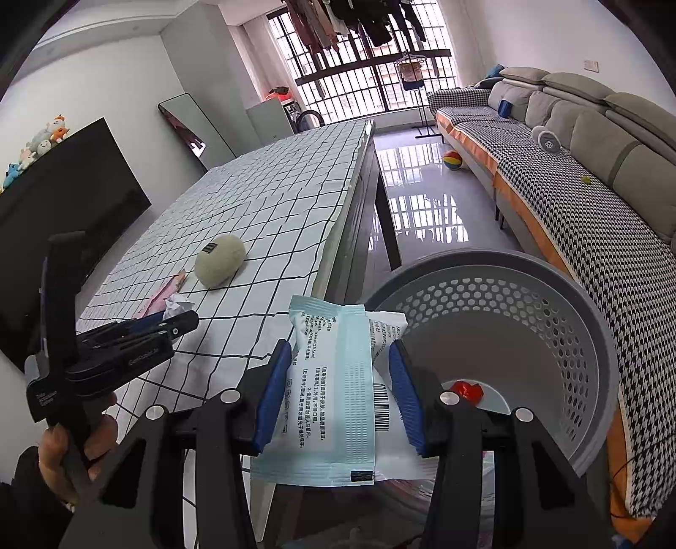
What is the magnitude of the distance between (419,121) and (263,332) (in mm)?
3830

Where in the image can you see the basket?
(600, 338)

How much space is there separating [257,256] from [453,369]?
336 millimetres

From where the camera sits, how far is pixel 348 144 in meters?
0.584

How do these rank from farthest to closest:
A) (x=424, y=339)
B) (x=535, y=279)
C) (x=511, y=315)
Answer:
1. (x=424, y=339)
2. (x=511, y=315)
3. (x=535, y=279)

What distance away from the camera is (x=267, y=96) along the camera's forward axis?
2.620m

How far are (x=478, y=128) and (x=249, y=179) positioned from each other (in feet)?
5.007

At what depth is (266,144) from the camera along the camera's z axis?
2.112 meters

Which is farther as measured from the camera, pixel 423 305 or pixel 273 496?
pixel 423 305

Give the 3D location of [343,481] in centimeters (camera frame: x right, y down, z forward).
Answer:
(0.1, 6.7, 7.2)

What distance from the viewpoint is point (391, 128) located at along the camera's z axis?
10.319 ft

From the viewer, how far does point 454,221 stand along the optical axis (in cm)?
143.0

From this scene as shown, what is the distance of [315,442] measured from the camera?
8.2 centimetres

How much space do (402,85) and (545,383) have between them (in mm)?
3973

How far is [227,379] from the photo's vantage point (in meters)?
0.203

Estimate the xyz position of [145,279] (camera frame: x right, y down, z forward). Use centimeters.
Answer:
(-39.9, -1.9, 42.7)

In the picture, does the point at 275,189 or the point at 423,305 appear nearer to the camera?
the point at 423,305

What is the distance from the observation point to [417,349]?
0.330m
